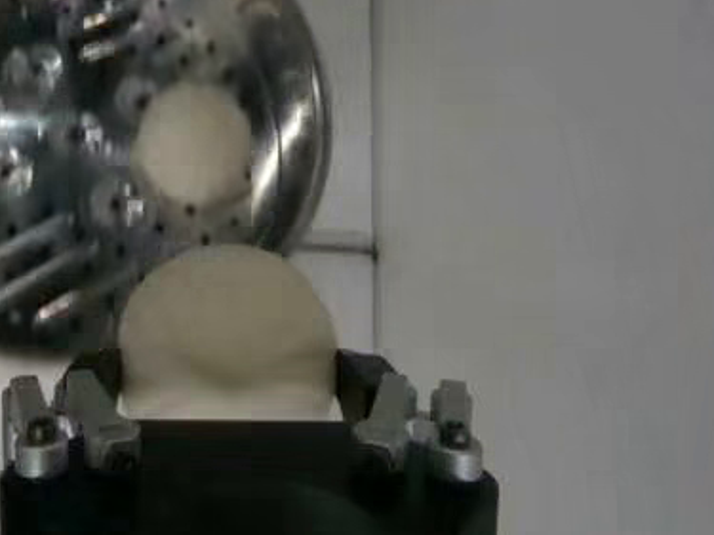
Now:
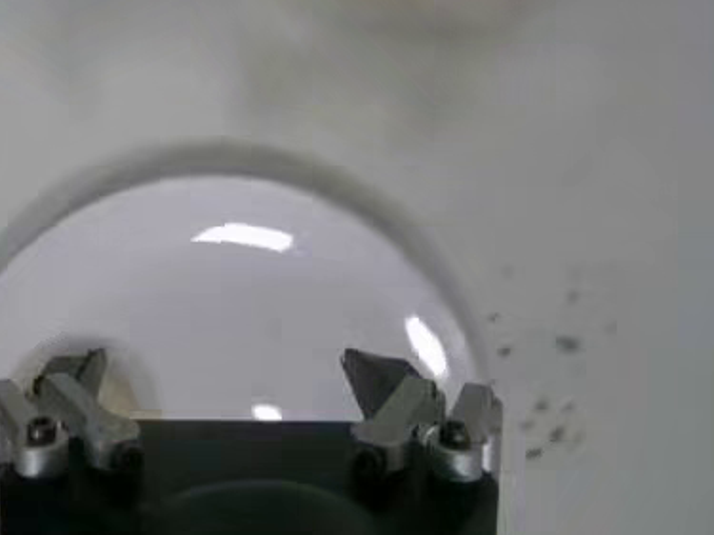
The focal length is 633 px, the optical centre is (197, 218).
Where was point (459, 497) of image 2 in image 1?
on the gripper
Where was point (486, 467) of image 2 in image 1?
on the gripper
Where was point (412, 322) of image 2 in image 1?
out of view
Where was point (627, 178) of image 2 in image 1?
hidden
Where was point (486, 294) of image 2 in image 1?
out of view
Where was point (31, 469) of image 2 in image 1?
on the gripper
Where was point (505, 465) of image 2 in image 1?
out of view
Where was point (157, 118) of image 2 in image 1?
out of view
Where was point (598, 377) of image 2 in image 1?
out of view
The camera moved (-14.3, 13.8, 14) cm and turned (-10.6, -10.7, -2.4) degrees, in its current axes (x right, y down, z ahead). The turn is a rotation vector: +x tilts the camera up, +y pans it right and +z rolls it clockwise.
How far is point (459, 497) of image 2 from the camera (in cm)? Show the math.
Same point in image 1: it moves with the camera, so can't triangulate
Depth ≈ 14.1 cm
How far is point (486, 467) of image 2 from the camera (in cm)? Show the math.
Same point in image 1: it moves with the camera, so can't triangulate
Depth ≈ 15.0 cm
